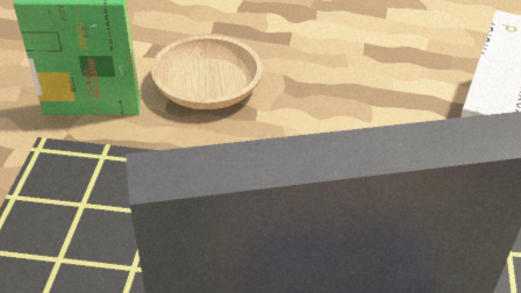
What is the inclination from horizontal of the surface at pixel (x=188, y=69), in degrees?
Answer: approximately 1°
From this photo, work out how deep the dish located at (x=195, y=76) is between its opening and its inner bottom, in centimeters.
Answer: approximately 1.5 cm
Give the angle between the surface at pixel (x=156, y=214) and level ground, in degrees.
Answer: approximately 90°
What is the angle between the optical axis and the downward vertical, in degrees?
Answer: approximately 47°
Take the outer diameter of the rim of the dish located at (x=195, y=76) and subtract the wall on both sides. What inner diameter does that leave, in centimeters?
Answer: approximately 8.4 cm
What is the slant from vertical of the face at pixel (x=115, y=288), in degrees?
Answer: approximately 90°
